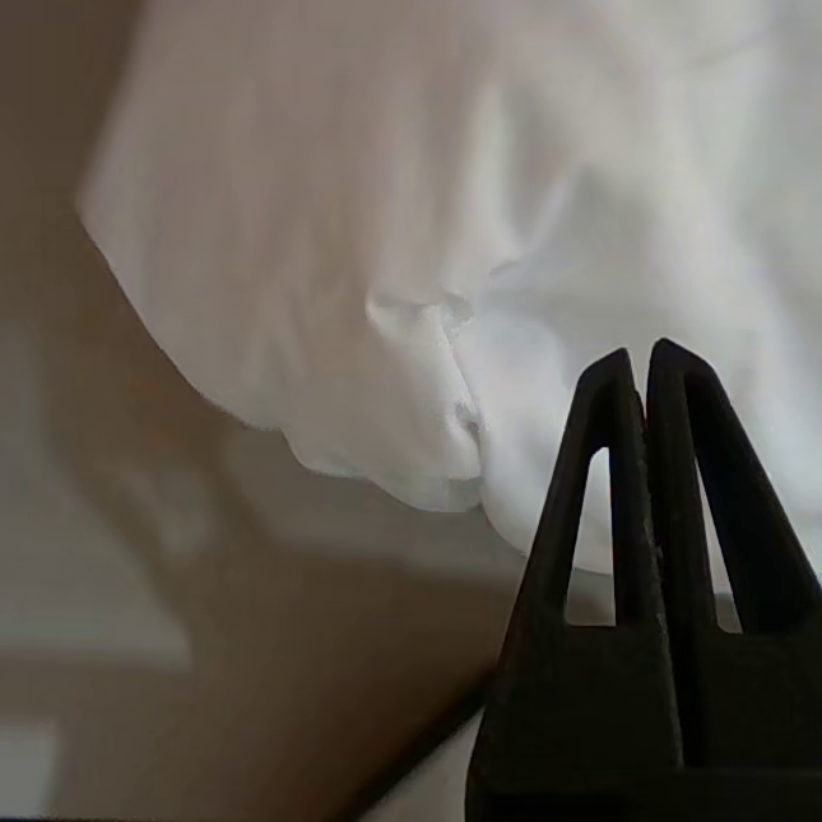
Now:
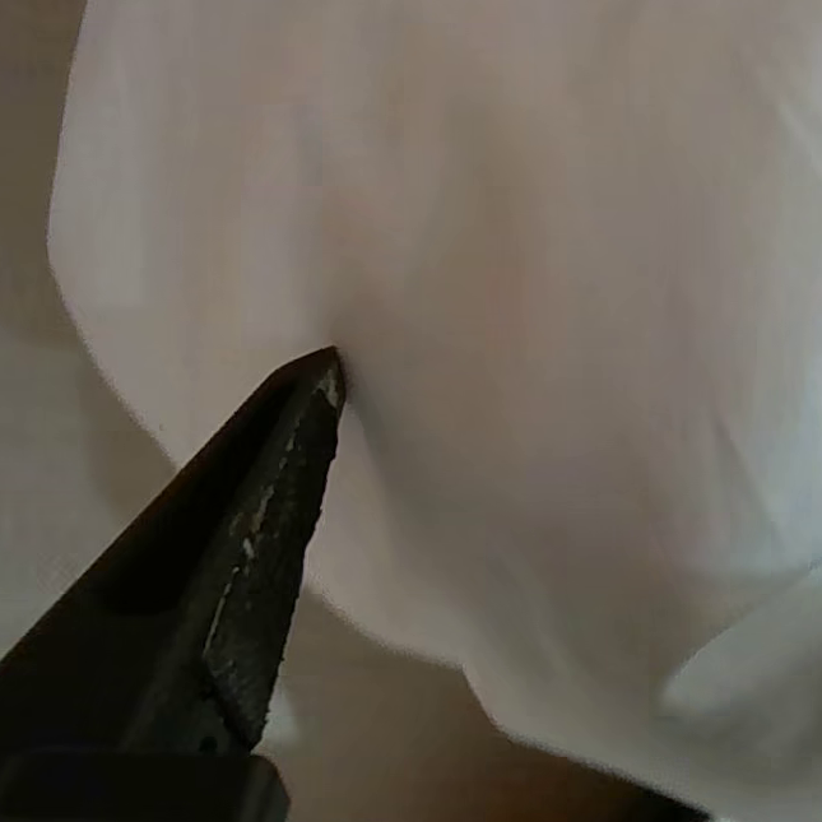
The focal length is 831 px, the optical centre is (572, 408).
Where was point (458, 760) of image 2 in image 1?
[337, 703]
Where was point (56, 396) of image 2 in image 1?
[38, 370]
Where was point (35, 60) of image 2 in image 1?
[56, 111]
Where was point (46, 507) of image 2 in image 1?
[18, 456]
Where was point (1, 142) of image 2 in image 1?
[21, 170]
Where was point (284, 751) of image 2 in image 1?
[190, 677]
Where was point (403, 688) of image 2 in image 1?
[296, 637]
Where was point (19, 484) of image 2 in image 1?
out of view
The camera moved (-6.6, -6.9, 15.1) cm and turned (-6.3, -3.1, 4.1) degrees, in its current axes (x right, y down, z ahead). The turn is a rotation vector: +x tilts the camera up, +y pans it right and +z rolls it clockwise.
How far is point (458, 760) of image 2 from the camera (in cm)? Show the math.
In image 1: (337, 703)
Lens distortion: small
With the camera's turn undone = (337, 703) rotated by (6.3, 3.1, -4.1) degrees = (409, 614)
Parallax in y = 614 - 760 = -146 px
Pixels from centre = 614 - 408 = 206 px
Depth = (focal length × move down - pixels from centre × move ahead) / parallax = (831 × (-6.9) - 206 × 15.1) / (-146) = (-5733.9 - 3110.6) / (-146) = -8844.5 / (-146) = 60.6 cm
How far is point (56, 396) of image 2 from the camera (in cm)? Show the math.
In image 1: (38, 370)
Lens distortion: too large to triangulate
Depth ≈ 54.2 cm
